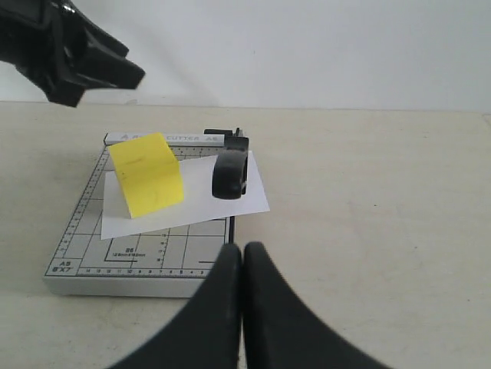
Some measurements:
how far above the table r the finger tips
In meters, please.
0.255m

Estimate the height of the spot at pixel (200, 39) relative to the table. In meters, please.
0.122m

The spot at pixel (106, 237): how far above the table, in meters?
0.037m

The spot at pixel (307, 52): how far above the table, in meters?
0.103m

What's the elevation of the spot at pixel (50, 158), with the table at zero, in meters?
0.000m

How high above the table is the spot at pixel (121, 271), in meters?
0.037m

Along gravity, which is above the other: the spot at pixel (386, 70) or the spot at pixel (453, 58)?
the spot at pixel (453, 58)

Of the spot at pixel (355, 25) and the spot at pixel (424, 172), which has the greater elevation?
the spot at pixel (355, 25)

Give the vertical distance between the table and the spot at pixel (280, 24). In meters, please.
0.147m

